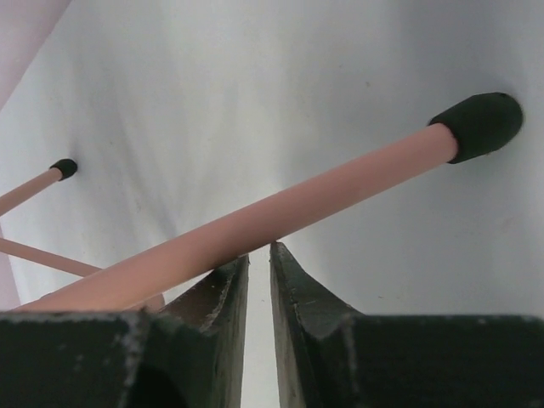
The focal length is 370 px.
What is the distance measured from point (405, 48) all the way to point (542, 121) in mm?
55

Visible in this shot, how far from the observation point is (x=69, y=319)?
3.3 centimetres

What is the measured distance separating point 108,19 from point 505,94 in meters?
0.286

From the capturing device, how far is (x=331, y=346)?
42mm

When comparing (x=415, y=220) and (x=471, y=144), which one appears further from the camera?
(x=415, y=220)

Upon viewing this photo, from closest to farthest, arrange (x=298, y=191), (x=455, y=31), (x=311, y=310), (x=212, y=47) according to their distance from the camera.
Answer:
(x=311, y=310)
(x=298, y=191)
(x=455, y=31)
(x=212, y=47)

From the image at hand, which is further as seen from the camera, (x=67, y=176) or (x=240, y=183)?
(x=67, y=176)

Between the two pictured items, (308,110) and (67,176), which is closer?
(308,110)

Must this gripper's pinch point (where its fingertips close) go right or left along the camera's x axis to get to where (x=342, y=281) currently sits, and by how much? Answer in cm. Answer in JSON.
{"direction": "right", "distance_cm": 4.1}

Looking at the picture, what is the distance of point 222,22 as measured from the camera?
0.207 meters

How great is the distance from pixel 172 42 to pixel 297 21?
102 mm

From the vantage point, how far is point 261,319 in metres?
0.229

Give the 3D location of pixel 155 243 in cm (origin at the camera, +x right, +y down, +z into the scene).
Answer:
(-9.5, 3.2, 29.7)

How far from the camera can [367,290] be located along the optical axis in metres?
0.175

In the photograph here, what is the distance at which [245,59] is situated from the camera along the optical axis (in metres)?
0.200

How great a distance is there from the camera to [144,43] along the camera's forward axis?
0.851ft

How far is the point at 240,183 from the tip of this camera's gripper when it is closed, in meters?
0.077

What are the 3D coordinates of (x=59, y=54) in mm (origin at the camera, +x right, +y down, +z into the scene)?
(-211, -149, 355)

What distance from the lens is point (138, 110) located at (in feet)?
0.916

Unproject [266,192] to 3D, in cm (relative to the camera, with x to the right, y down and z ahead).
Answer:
(-0.3, -0.6, 20.7)

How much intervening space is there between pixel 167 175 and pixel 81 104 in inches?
5.87

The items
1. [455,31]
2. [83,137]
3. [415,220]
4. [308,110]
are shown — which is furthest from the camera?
[83,137]

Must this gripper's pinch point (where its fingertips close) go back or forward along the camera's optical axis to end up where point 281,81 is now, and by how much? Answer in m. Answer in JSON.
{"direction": "forward", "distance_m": 0.038}

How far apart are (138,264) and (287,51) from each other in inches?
5.12

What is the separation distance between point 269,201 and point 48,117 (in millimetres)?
400

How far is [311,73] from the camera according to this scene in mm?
175

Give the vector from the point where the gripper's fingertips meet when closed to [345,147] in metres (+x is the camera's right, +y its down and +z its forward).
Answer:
(0.039, -0.044, 0.021)
